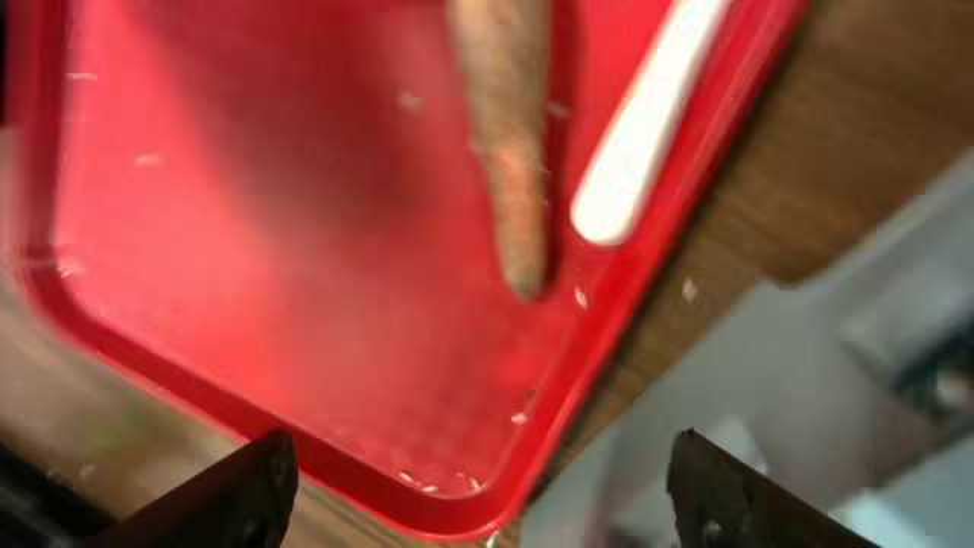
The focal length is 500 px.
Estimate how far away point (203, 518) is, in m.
0.064
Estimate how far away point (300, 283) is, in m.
0.242
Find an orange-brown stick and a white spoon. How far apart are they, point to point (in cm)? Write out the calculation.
Orange-brown stick: at (510, 139), depth ≈ 17.9 cm
White spoon: at (647, 122), depth ≈ 16.9 cm
Offset in the image plane ≈ 4.7 cm
Depth offset = 17.9 - 16.9 = 1.0 cm
Straight-line distance = √(offset in the image plane² + depth offset²) = √(4.7² + 1.0²) = 4.8 cm
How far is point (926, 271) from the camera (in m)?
0.171
